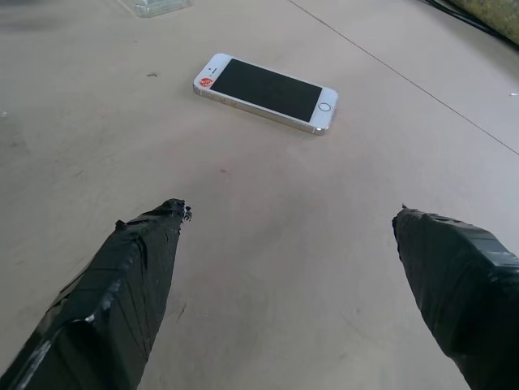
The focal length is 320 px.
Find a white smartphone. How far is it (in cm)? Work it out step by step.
Position in the image: (289, 101)
Edges: (202, 71), (332, 114)
Size in pixels = √((332 - 202)² + (114 - 71)²) = 137 px
True size ≈ 11.0 cm
Depth = focal length × true size / size in pixels = 320 × 11.0 / 137 = 25.7 cm
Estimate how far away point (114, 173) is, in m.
0.20
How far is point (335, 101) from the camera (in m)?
0.26
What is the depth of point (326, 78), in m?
0.28
